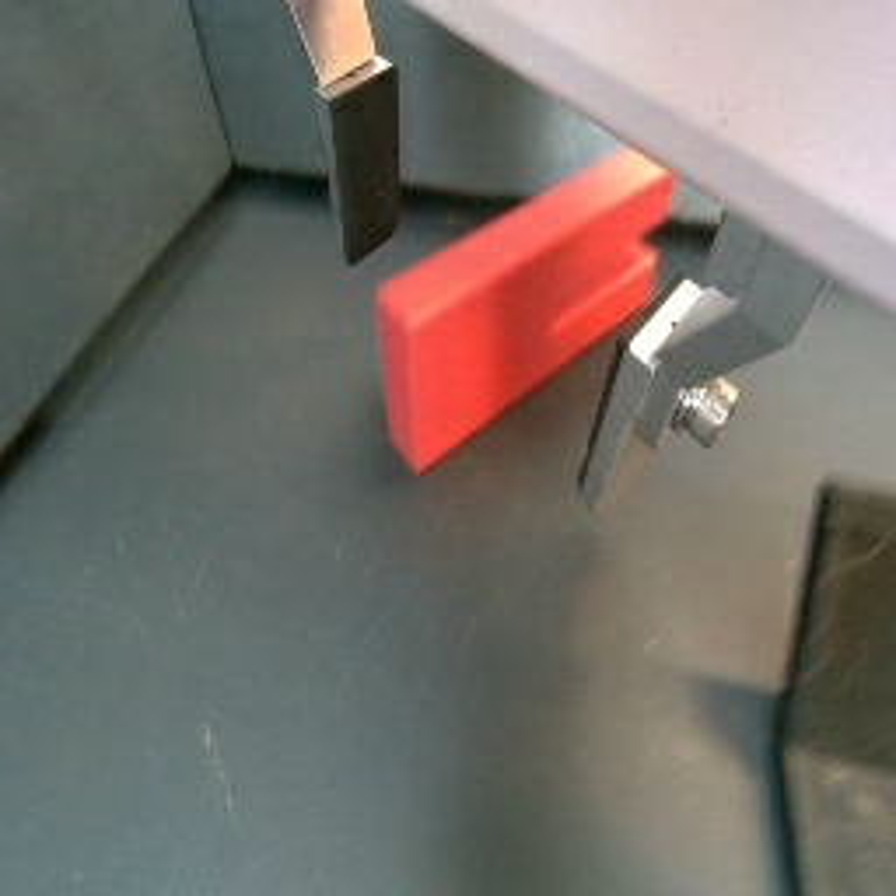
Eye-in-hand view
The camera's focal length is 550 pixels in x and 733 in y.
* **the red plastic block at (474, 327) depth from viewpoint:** 14.2 centimetres
